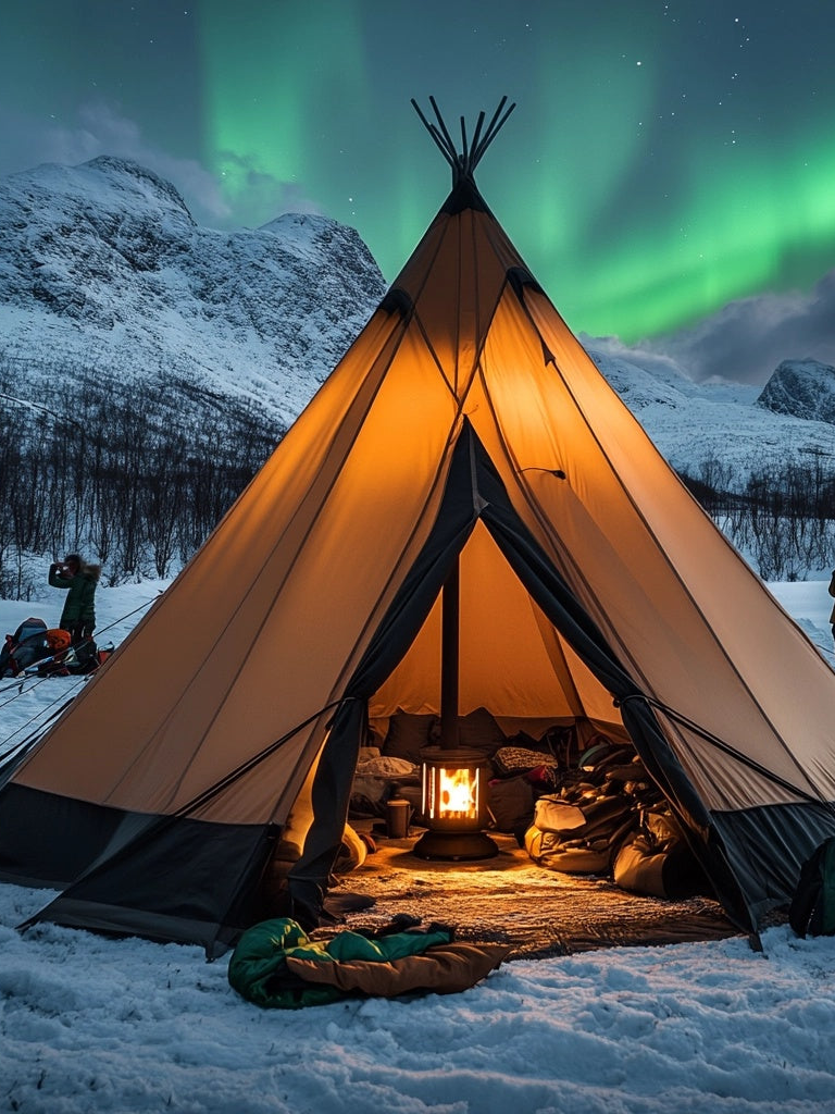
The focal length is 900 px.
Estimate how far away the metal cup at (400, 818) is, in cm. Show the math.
Edge pixels: (398, 797), (398, 839)
Physical size ≈ 27.0 cm
Size in the image = 839 − 797 = 42 px
Distance = focal length × physical size ÷ size in the image = 900 × 27.0 ÷ 42 = 578.6 cm
